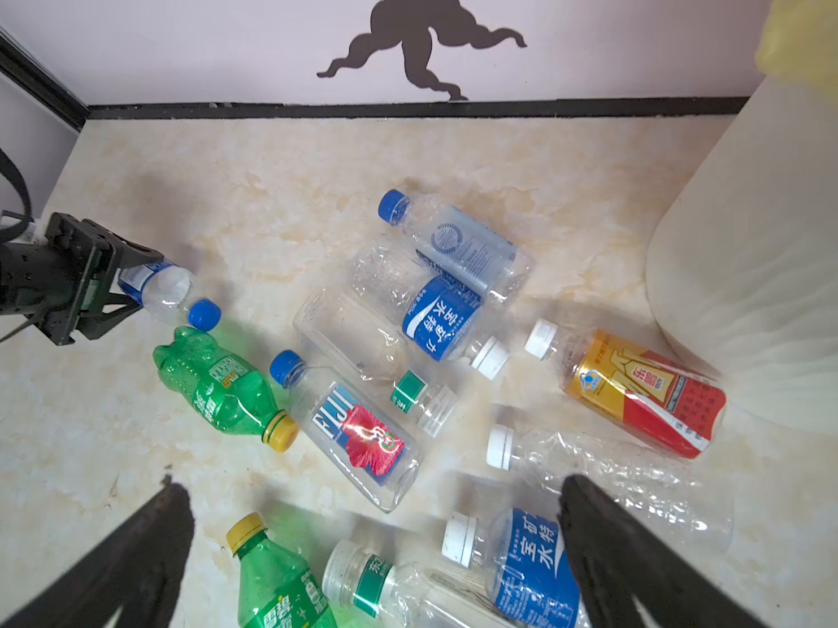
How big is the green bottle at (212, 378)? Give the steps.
Real size ≈ 15.3 cm
Opposite edges: (171, 343), (290, 445)
Size in pixels = √((290 - 171)² + (445 - 343)²) = 157 px
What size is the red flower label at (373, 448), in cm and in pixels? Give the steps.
Real size ≈ 5.1 cm
Opposite edges: (344, 422), (392, 466)
Size in pixels = √((392 - 344)² + (466 - 422)²) = 65 px
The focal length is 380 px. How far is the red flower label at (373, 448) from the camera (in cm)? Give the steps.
Distance from the camera = focal length · real size / size in pixels = 380 · 5.1 / 65 = 29.8 cm
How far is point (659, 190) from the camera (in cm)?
37.9
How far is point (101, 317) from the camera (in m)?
0.38
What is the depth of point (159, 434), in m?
0.41
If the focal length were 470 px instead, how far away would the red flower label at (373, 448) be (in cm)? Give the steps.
Distance from the camera = focal length · real size / size in pixels = 470 · 5.1 / 65 = 36.9 cm
